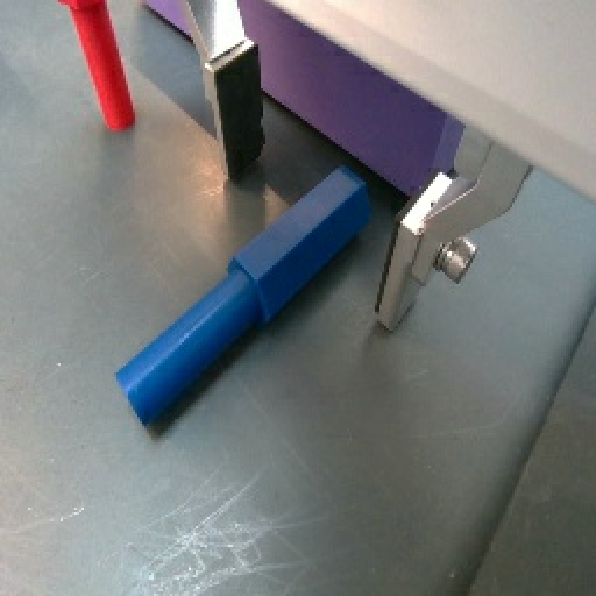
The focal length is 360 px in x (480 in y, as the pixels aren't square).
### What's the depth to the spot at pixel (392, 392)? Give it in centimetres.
Somewhere near 12cm.

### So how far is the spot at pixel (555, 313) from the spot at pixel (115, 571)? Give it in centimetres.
Just about 16cm.

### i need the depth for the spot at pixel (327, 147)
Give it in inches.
That's 7in.

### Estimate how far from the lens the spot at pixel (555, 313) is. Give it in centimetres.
14cm.

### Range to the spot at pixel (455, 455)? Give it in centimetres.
11cm or so.

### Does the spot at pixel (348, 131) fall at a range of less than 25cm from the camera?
Yes.

